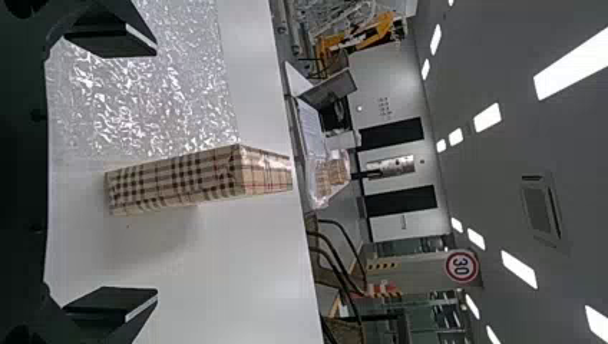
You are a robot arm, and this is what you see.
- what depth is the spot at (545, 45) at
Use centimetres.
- 305.9 cm from the camera.
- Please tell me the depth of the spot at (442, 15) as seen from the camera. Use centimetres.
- Estimated at 656.4 cm.
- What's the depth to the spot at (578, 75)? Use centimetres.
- Around 259.8 cm.
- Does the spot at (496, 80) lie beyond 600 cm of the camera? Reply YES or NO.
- NO
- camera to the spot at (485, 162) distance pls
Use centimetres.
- The spot at (485, 162) sits about 552.8 cm away.
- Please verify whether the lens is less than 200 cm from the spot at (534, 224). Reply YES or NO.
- NO
